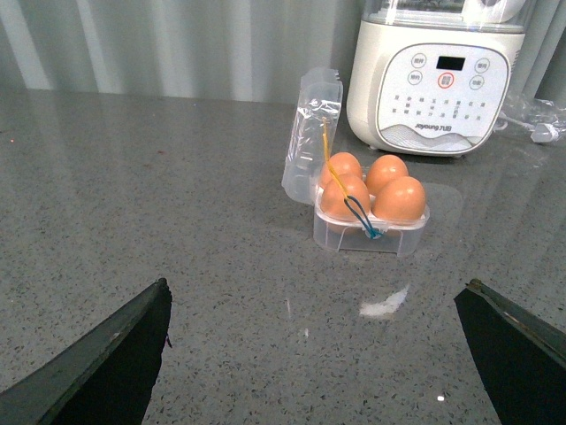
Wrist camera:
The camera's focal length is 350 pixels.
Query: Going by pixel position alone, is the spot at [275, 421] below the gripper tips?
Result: yes
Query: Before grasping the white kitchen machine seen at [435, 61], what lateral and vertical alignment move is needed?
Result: 175 mm right, 22 mm up
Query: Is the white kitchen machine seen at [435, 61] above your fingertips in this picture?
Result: yes
